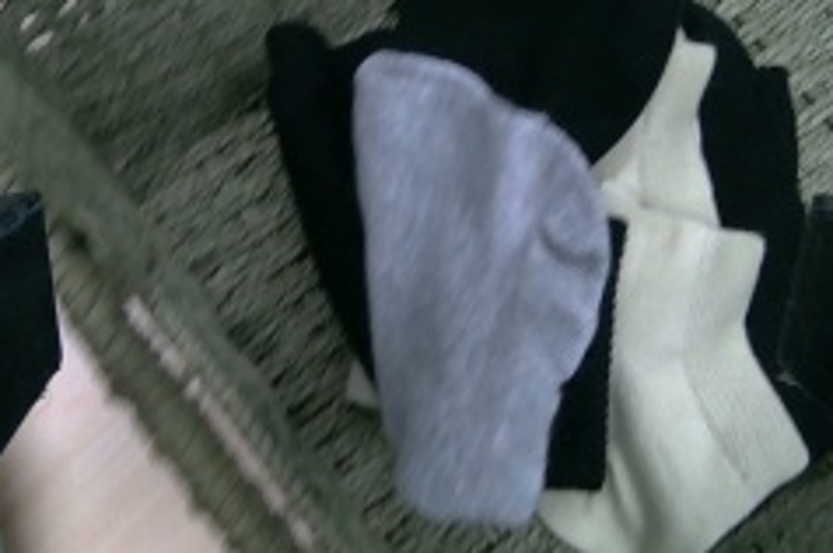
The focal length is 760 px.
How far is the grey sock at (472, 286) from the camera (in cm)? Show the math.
True size: about 4.6 cm
Edge pixels: (369, 295), (606, 275)
Size in pixels = sqrt((606 - 369)^2 + (295 - 275)^2) = 238 px
Distance = focal length * true size / size in pixels = 760 * 4.6 / 238 = 14.7 cm
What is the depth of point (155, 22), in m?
0.24
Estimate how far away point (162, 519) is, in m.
0.22
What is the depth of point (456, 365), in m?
0.14
